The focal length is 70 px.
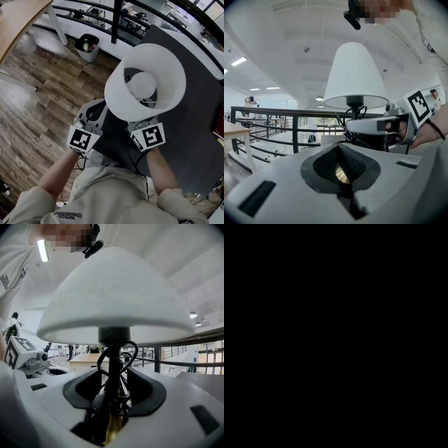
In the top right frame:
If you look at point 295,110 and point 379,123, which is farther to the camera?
point 295,110

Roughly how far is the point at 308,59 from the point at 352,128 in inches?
158.73

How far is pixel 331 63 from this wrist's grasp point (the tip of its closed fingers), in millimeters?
4018

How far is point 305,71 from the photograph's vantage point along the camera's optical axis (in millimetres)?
3501

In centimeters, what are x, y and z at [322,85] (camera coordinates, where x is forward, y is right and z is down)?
(510.5, -109.0, -220.0)

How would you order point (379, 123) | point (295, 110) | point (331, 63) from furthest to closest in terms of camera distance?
1. point (331, 63)
2. point (295, 110)
3. point (379, 123)

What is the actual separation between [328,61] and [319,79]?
5.575ft

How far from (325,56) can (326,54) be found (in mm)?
127

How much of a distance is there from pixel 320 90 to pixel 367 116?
5650 mm

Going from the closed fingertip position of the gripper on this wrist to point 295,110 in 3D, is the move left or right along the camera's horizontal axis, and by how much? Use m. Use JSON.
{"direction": "left", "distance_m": 0.487}

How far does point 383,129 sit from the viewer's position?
0.343ft

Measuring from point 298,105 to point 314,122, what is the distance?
3789 mm

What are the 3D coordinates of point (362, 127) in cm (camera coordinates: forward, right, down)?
(12.6, 5.3, 3.0)

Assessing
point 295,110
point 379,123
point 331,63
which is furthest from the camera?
point 331,63

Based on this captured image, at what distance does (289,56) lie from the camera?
6.957 ft

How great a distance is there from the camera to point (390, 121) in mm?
108

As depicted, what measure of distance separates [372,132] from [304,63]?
4.287 meters

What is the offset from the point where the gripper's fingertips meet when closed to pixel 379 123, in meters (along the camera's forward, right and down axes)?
(-0.001, 0.073, -0.032)

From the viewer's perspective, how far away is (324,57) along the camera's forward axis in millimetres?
2740

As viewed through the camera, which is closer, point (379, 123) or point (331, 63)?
point (379, 123)

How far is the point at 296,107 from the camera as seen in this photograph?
5.134 metres

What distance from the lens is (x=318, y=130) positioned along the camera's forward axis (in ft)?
2.727

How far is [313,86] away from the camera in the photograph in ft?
17.197

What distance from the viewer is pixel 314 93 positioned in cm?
638.1

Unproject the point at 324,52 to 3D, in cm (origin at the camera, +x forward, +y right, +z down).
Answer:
(243.5, -54.4, -276.7)
